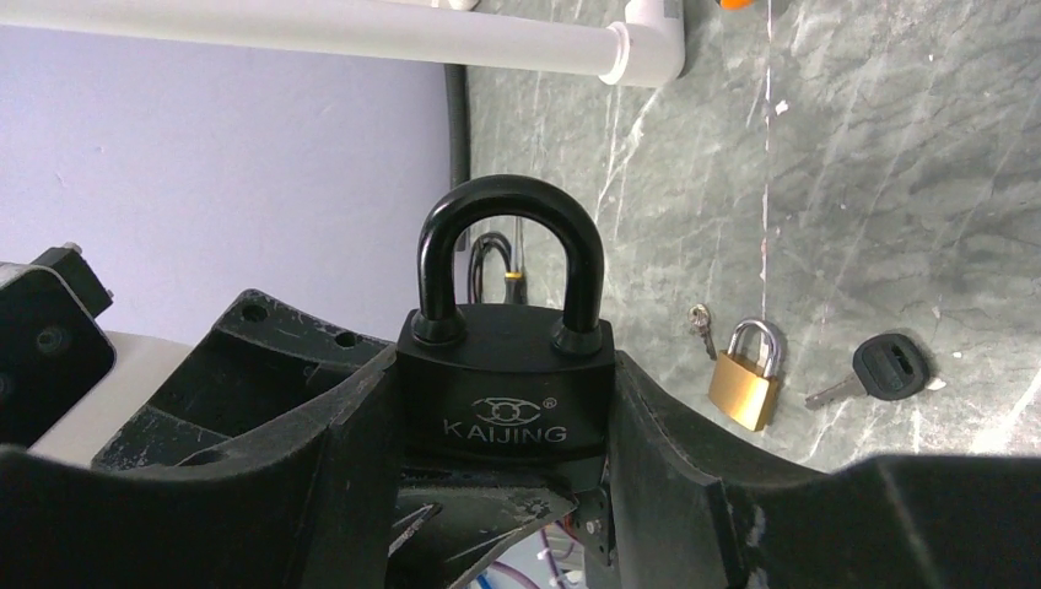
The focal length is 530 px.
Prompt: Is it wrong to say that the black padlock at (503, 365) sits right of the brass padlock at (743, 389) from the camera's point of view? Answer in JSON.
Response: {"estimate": "yes"}

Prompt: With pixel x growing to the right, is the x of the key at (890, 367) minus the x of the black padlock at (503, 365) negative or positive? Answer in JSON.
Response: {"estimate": "positive"}

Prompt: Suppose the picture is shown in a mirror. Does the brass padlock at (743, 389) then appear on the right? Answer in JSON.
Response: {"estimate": "no"}

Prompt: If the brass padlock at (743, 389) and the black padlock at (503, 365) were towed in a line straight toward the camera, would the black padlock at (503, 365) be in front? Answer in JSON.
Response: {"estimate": "yes"}

